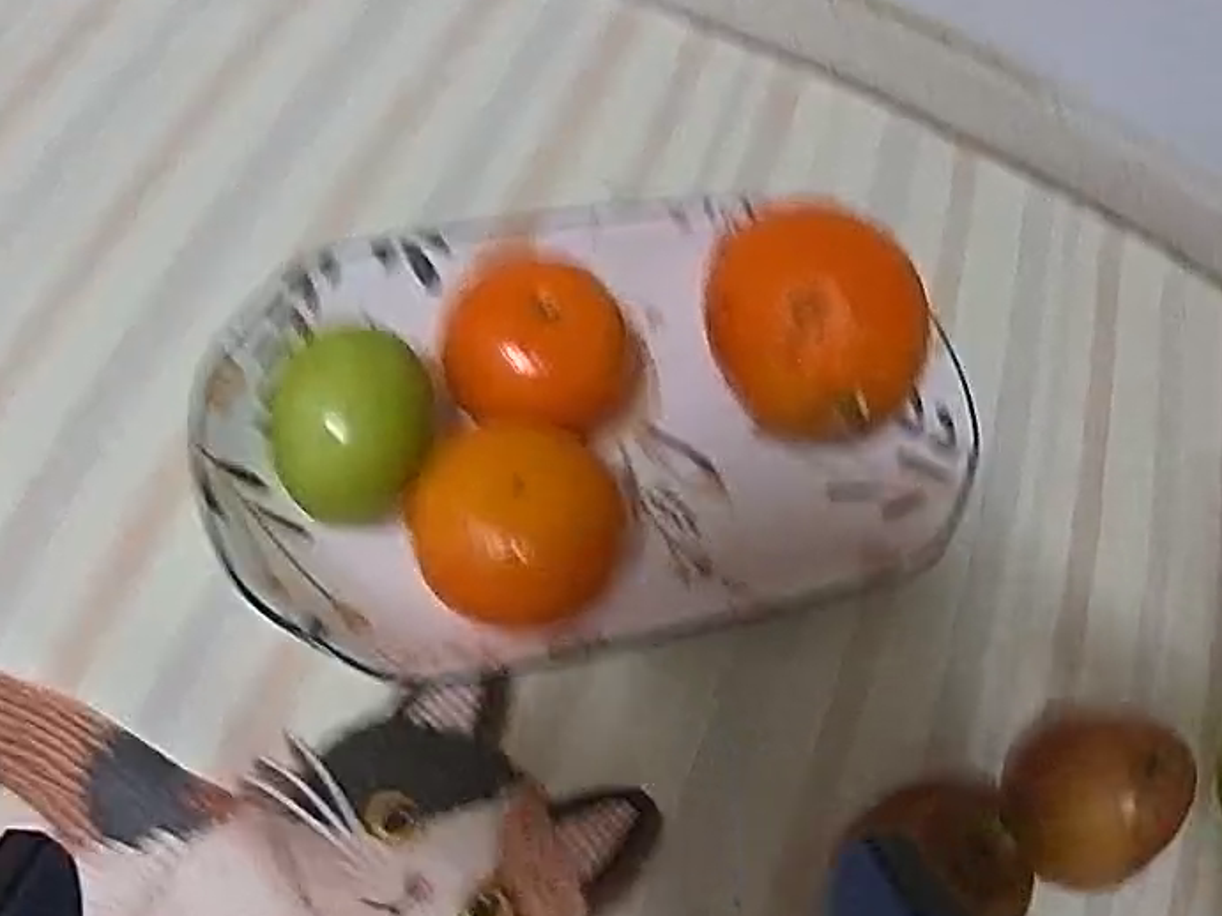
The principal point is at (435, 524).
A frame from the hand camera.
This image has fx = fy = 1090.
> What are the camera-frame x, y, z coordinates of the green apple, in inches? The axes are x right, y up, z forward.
(-1.1, 1.3, 12.4)
